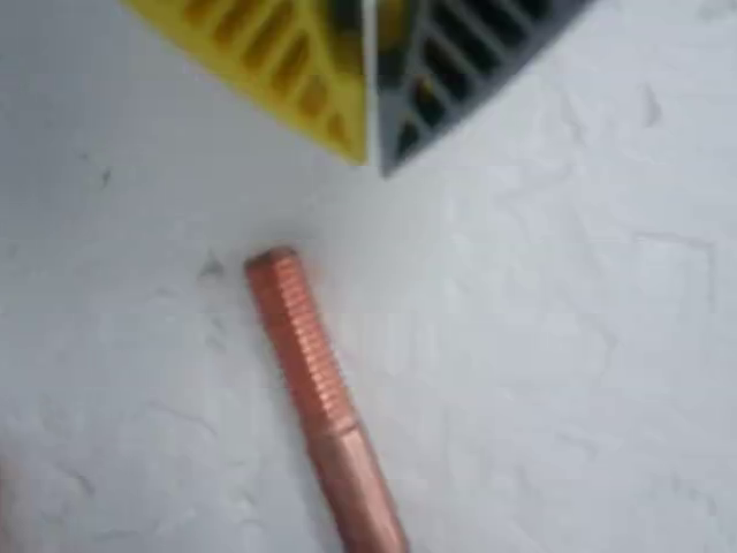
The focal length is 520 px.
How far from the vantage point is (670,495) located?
16.4cm

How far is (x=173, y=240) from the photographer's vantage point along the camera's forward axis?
179 mm

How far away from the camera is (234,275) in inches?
6.97

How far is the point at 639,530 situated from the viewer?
16.2 centimetres

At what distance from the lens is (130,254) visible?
0.585 feet

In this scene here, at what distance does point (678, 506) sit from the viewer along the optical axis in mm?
163

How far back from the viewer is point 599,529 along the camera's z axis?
162mm

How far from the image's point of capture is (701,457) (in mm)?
166

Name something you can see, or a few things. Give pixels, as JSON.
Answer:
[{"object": "loose bolt", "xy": [309, 364]}]
